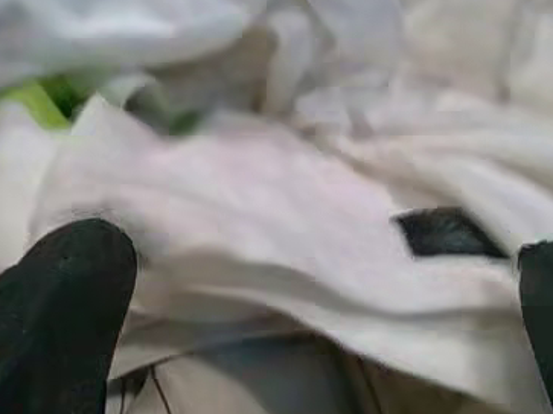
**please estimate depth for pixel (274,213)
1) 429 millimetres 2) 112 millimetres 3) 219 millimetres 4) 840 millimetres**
2

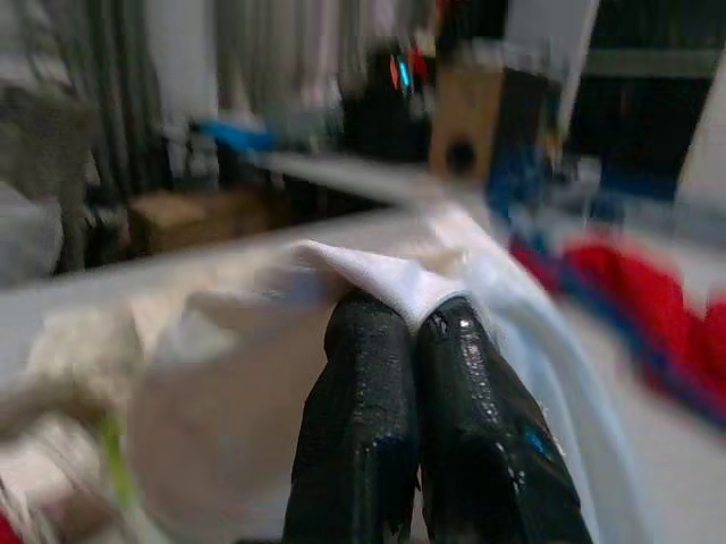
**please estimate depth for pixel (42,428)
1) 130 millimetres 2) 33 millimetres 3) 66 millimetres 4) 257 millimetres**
4

